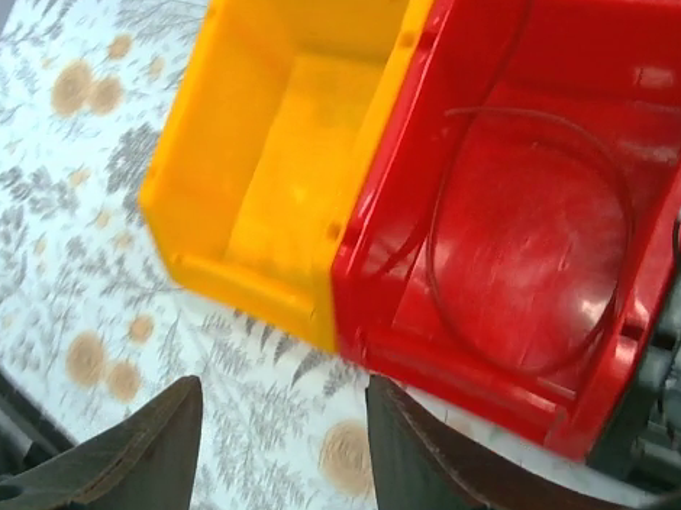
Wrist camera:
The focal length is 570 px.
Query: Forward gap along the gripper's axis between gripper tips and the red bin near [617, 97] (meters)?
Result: About 0.168 meters.
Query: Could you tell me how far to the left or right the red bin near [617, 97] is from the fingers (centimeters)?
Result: Best guess: 15.5 centimeters right.
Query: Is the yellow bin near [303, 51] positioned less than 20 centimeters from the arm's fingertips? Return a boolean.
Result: false
